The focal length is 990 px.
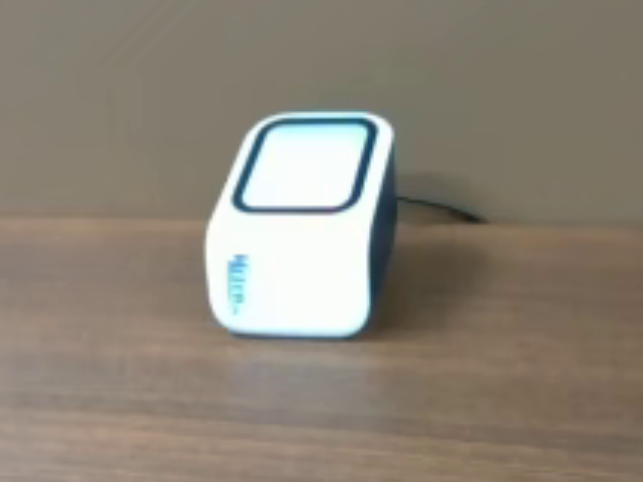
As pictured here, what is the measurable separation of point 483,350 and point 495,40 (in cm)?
20.3

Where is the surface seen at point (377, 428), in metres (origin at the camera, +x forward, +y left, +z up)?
(0.447, -0.026, -0.085)

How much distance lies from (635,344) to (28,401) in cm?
30.5

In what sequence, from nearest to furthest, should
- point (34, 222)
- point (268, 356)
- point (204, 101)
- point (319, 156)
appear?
point (268, 356) < point (319, 156) < point (204, 101) < point (34, 222)

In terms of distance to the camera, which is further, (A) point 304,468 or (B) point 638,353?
(B) point 638,353

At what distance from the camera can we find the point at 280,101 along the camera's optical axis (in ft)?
2.138

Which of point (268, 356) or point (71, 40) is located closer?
point (268, 356)

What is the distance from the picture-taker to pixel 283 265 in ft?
1.687

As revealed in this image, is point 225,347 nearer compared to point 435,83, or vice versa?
point 225,347

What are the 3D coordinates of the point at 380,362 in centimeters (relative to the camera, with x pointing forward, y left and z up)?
(50.0, -3.1, -6.2)

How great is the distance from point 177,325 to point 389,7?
0.757 feet

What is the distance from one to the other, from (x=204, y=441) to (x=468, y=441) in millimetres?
120

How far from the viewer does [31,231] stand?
716 mm

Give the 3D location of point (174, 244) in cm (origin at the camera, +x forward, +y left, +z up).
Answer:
(66.5, 9.6, -0.2)

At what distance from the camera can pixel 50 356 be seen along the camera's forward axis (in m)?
0.544

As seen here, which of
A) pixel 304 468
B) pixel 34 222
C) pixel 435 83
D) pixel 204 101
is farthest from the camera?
pixel 34 222

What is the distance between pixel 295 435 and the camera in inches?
17.74

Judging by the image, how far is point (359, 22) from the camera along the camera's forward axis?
61.4 cm

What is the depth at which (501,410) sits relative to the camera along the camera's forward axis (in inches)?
17.64

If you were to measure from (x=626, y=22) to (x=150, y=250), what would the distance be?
33.3cm

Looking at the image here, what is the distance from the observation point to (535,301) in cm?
53.8

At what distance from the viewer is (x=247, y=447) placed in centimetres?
44.8

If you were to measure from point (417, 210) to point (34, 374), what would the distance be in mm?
265
